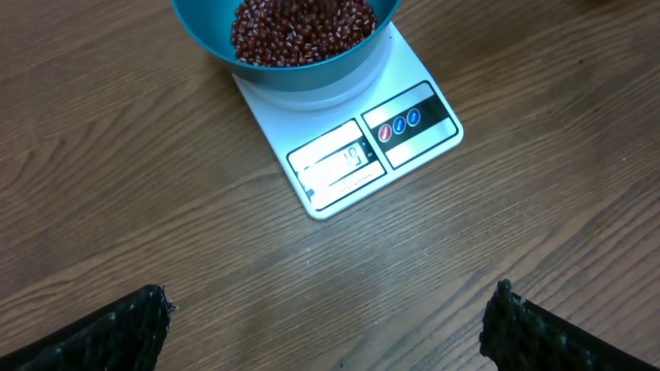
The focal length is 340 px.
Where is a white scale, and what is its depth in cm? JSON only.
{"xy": [354, 132], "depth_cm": 28.5}
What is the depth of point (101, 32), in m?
0.34
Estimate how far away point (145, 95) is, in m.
0.32
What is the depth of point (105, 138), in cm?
31.5
